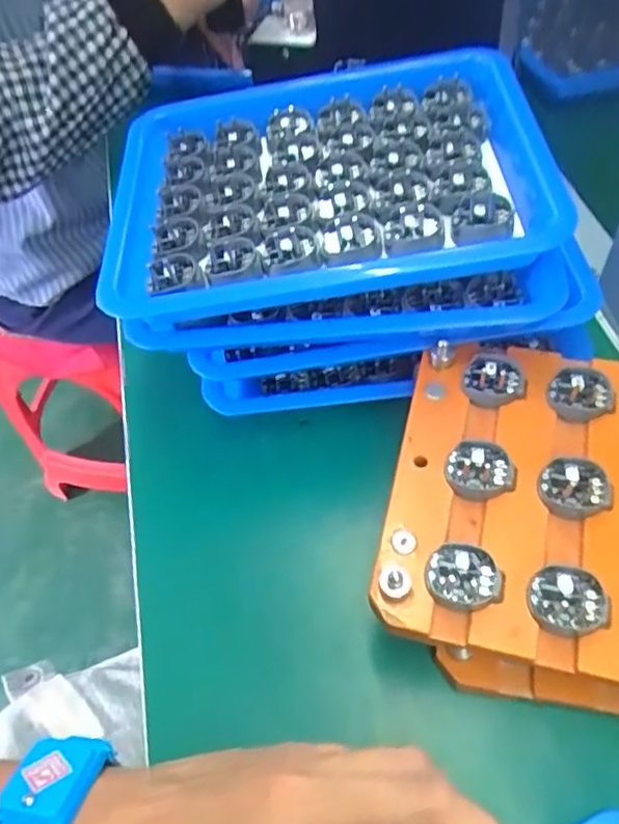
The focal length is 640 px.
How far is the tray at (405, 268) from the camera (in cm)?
32.5
